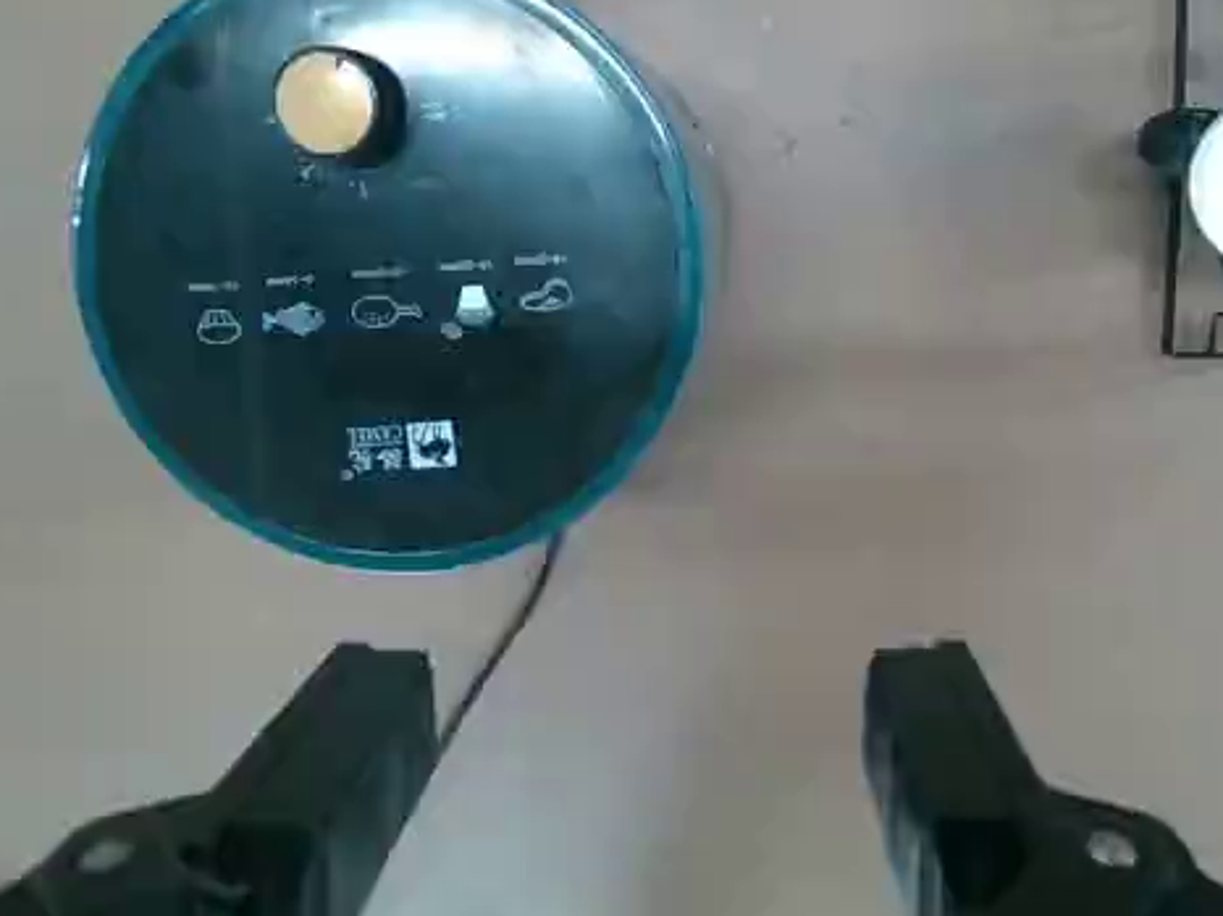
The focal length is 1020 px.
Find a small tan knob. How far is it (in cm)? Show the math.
Location: (326, 90)
Endpoints: (328, 51), (328, 156)
Span in pixels = 156 - 51 = 105 px
Real span ≈ 3.1 cm
Depth = focal length * real span / span in pixels = 1020 * 3.1 / 105 = 30.1 cm
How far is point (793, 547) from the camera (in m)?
0.62
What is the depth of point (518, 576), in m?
0.63
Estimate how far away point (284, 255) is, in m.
0.33
